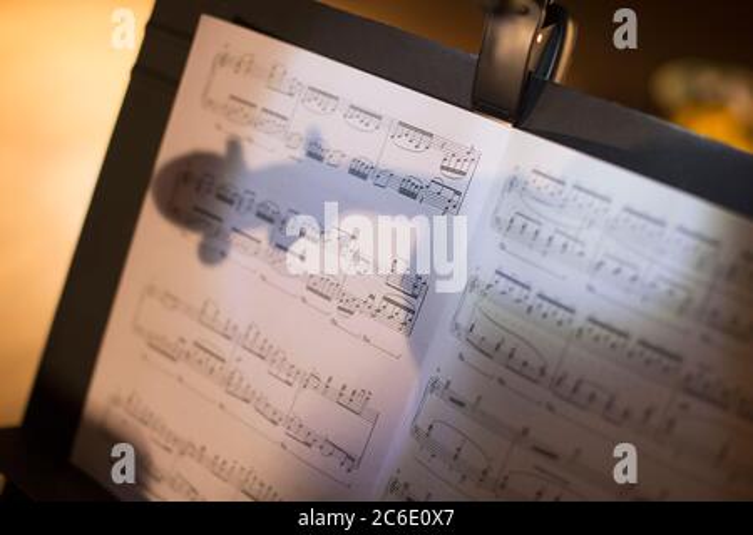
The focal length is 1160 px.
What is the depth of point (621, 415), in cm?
60.0
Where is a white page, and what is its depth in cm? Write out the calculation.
Position in the image: (235, 298)
Endpoints: (198, 495), (348, 67)
Apparent size = sqrt((348 - 198)^2 + (495 - 67)^2) = 454 px
True size: about 27.0 cm
Distance from the camera = focal length * true size / apparent size = 1160 * 27.0 / 454 = 69.0 cm
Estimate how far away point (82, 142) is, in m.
0.784
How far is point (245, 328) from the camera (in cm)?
69.6
